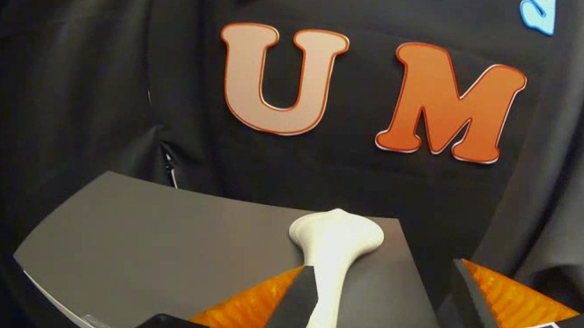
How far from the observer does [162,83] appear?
83.2 centimetres

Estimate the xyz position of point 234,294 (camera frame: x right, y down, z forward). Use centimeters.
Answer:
(-7.7, 16.7, 29.8)

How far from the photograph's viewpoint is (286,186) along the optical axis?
3.010ft

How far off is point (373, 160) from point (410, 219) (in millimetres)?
281

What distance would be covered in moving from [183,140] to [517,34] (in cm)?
109.0

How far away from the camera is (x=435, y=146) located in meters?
0.746

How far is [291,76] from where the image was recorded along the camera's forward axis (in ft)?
2.447

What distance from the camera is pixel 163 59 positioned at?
0.796 metres

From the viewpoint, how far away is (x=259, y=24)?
69.7 cm

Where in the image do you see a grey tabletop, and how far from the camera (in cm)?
[166,247], 35.9 cm

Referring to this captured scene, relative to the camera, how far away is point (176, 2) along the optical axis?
0.716m

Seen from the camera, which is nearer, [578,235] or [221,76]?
[578,235]

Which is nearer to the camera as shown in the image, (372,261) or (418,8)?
(372,261)

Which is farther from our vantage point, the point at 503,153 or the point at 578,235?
the point at 503,153

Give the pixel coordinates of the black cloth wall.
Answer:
(105, 62)

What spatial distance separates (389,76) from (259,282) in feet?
2.077

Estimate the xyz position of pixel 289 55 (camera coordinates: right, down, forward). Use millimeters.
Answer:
(-23, -324, 720)

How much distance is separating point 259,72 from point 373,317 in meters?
0.707

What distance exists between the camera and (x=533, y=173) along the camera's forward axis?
139 millimetres
